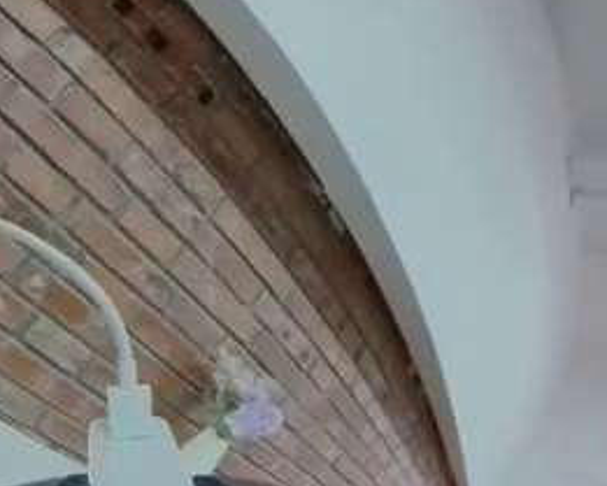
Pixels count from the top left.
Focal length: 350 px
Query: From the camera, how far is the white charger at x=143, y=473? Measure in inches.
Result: 3.1 in
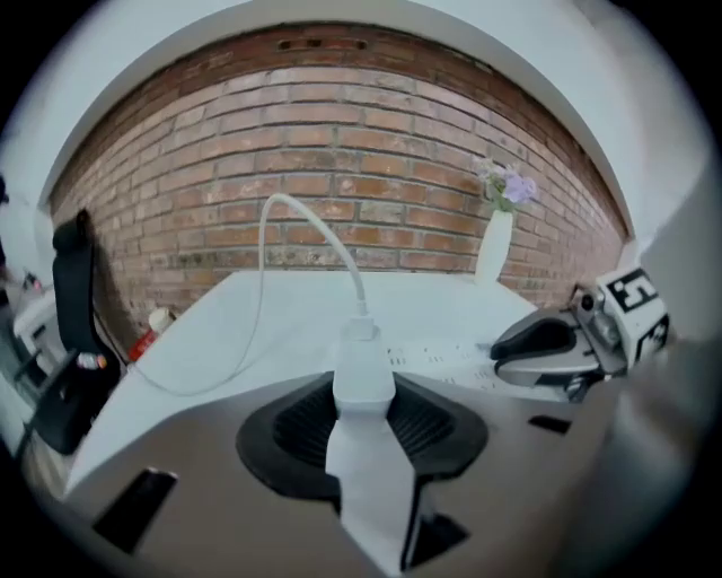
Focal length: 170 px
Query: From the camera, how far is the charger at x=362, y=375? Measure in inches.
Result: 3.9 in
